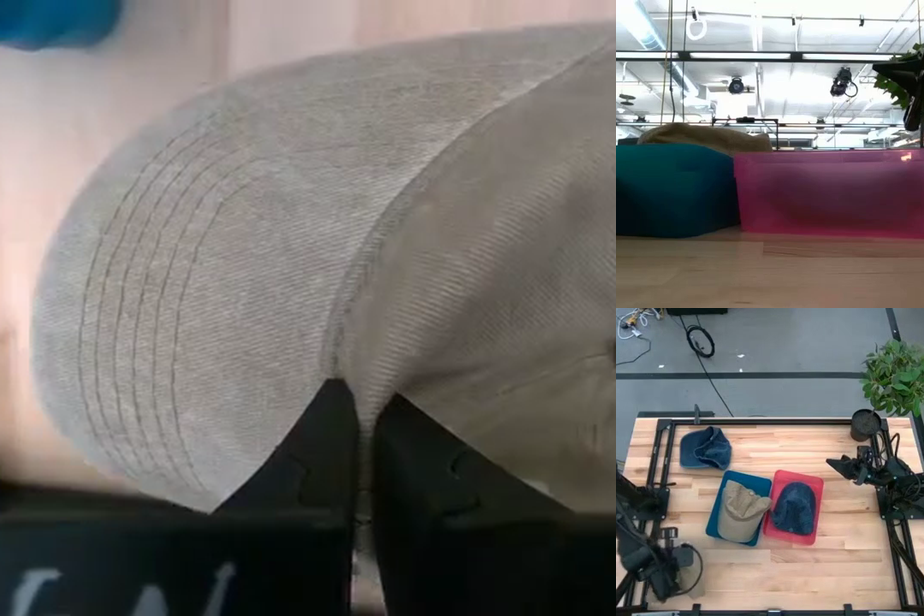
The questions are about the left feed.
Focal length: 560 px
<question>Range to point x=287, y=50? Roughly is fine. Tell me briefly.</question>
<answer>Roughly 21 centimeters from the viewpoint.</answer>
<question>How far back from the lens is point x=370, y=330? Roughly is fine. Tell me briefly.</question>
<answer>Around 10 centimeters.</answer>
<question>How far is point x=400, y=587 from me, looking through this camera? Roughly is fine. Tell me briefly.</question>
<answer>That's 8 centimeters.</answer>
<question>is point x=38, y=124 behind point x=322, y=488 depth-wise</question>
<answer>yes</answer>
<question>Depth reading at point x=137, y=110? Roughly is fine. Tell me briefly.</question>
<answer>Looks like 22 centimeters.</answer>
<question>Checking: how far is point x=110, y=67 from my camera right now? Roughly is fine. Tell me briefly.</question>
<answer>21 centimeters, roughly.</answer>
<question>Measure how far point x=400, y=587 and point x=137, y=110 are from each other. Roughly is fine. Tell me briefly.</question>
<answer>It's about 20 centimeters.</answer>
